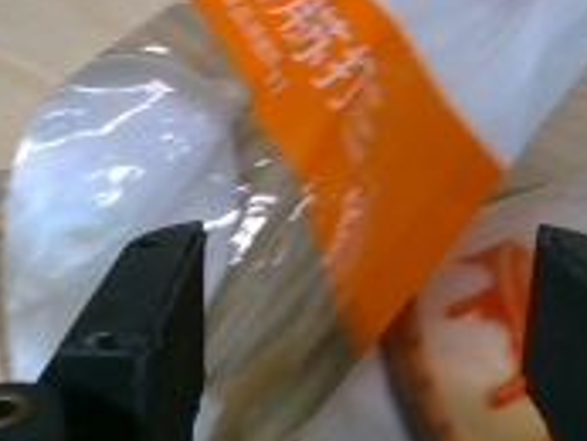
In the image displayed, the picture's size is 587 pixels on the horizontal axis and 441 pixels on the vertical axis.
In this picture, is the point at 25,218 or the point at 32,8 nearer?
the point at 25,218

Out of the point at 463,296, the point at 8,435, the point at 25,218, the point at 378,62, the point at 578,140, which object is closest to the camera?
the point at 8,435

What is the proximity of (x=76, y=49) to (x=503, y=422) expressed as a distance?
21.6 cm

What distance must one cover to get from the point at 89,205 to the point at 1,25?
15.0 centimetres

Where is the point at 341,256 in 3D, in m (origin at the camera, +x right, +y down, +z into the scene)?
(0.009, 0.006, 0.134)

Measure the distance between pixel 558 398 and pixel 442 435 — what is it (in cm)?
3.5

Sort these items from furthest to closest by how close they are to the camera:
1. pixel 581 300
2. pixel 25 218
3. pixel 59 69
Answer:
pixel 59 69 > pixel 25 218 > pixel 581 300

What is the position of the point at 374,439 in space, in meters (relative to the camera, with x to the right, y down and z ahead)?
(0.014, 0.037, 0.124)

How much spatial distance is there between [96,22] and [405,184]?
0.620ft

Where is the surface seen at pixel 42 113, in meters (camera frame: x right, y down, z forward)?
(-0.065, -0.028, 0.192)

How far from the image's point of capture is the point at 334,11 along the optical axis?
6.44 inches

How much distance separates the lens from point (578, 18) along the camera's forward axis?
0.411ft

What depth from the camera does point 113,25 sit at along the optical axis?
277mm

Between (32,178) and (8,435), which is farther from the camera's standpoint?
(32,178)

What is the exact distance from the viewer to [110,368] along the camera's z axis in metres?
0.070

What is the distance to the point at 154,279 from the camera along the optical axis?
8.6 centimetres

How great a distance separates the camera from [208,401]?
13.7cm

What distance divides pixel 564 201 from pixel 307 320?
0.167 feet

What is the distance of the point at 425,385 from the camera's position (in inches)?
4.89

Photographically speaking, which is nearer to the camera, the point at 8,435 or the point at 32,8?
the point at 8,435

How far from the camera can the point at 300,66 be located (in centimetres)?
16.2

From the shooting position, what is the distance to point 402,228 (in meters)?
0.130

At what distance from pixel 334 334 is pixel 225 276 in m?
0.029
